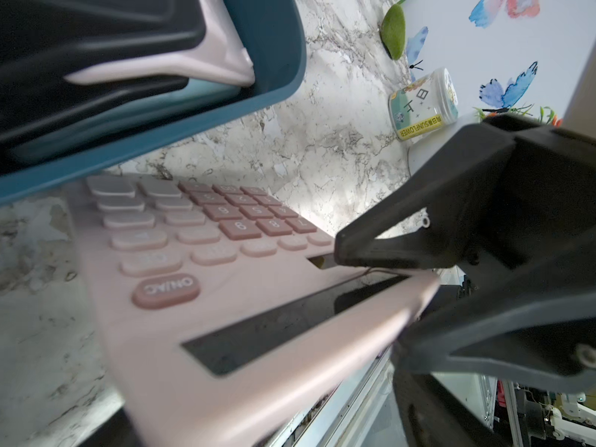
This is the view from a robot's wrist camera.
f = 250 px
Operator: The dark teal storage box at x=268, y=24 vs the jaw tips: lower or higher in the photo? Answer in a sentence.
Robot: The dark teal storage box at x=268, y=24 is higher in the photo.
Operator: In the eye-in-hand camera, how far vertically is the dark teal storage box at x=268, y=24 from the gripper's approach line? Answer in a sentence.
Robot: In the gripper frame, the vertical correction needed to align with the dark teal storage box is 12.5 centimeters up.
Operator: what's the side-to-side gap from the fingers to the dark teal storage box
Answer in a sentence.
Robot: The sideways correction needed to align the end effector with the dark teal storage box is 1.6 centimeters to the left.
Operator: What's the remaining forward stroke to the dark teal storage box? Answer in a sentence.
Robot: Moving straight along its axis, the tool tip reaches the level of the dark teal storage box after 13.7 centimeters.
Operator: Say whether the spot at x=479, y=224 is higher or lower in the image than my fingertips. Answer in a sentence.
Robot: The spot at x=479, y=224 is higher in the image.
